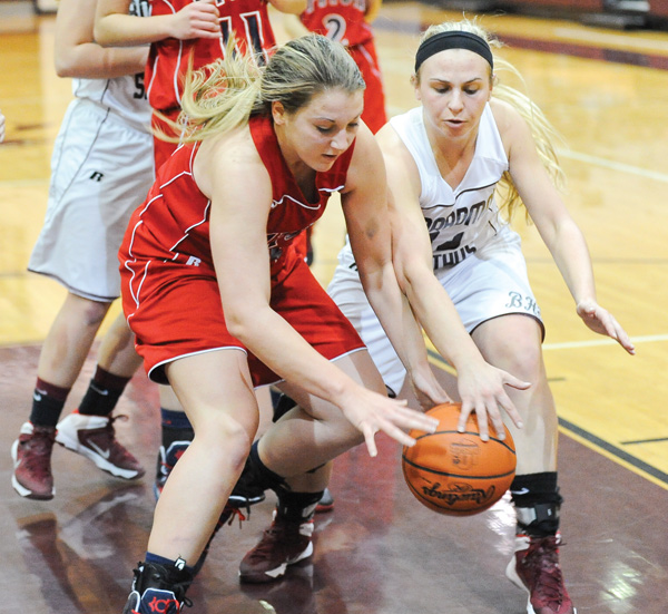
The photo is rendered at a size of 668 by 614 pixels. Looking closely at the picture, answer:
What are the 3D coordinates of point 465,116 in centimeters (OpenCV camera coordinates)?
(33, -48, 566)

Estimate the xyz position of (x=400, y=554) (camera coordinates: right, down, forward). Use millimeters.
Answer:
(178, 665, 6070)

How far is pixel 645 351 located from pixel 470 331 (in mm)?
3311

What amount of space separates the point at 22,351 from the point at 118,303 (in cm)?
184

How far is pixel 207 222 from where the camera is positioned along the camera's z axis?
531cm

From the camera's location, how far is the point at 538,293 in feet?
35.2

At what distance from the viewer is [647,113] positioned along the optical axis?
19.5m

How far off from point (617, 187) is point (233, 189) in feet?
32.8

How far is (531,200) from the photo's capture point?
6.09 meters

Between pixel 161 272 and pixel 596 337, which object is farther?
pixel 596 337

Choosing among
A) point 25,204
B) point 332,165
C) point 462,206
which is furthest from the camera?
point 25,204

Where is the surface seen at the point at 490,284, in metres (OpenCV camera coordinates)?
(0.42, -0.06, 6.13)

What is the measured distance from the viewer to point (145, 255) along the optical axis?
5.54 metres

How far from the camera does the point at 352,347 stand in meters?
5.65

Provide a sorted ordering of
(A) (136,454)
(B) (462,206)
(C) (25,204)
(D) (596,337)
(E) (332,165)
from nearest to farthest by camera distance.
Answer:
(E) (332,165) < (B) (462,206) < (A) (136,454) < (D) (596,337) < (C) (25,204)

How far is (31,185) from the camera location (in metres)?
14.6

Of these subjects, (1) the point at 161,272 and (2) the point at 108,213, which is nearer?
(1) the point at 161,272

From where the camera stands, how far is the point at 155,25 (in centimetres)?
627

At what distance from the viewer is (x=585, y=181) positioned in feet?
49.7

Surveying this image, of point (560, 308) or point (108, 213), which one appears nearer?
point (108, 213)

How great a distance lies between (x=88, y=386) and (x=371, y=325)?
1501 mm

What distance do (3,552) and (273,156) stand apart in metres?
1.55

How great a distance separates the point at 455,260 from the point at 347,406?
1.74m
